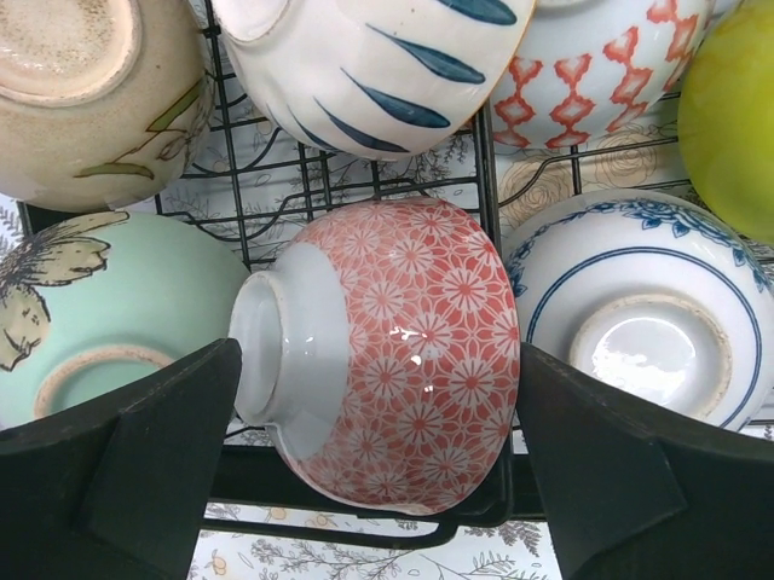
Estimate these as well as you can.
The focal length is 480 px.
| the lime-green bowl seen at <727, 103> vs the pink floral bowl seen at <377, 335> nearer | The pink floral bowl. |
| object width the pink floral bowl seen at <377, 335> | 8.0 centimeters. |
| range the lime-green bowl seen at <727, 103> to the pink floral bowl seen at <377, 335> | 14.7 centimeters. |
